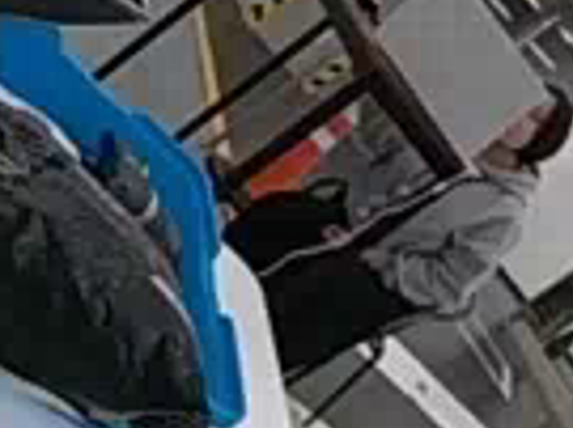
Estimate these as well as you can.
(1) What depth would a depth sensor at the camera report for the packet @ x=40, y=269?
[A] 0.23 metres [B] 0.45 metres
Solution: [B] 0.45 metres
(2) Is pixel x=146, y=353 farther from the camera than pixel x=367, y=273, or is it the other way around?
[A] pixel x=367, y=273 [B] pixel x=146, y=353
Solution: [A] pixel x=367, y=273
(3) How far from the camera would you say pixel x=294, y=345 is?
[A] 2.39 metres [B] 4.76 metres
Solution: [A] 2.39 metres
(4) How far does the camera sit from pixel x=426, y=61?
[A] 5.15 metres [B] 2.17 metres [C] 3.34 metres [D] 7.93 metres
Solution: [B] 2.17 metres
(5) Is the distance from the camera to pixel x=95, y=264 smaller than the distance from the camera to pixel x=261, y=370?
[A] Yes [B] No
Solution: [A] Yes
